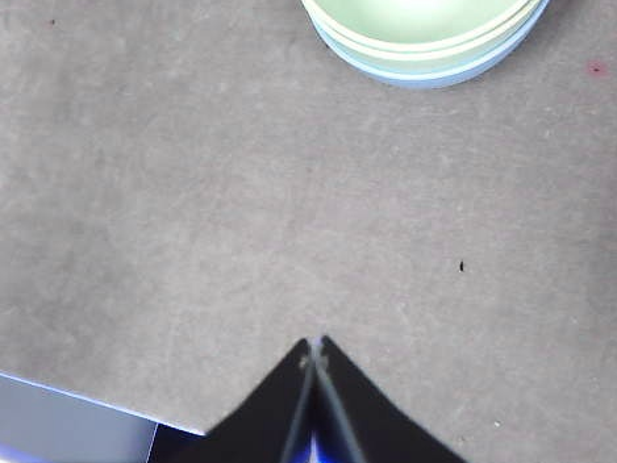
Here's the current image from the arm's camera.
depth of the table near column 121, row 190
approx. 15.9 in

